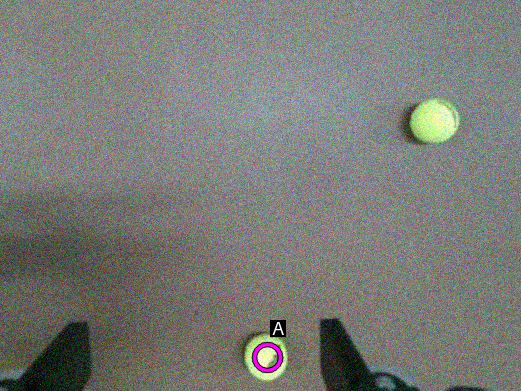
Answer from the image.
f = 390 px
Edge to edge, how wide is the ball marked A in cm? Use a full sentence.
The span of the ball marked A from edge to edge is 6.7 cm.
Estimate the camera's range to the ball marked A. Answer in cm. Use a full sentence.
The image puts the ball marked A at a depth of 60.3 cm.
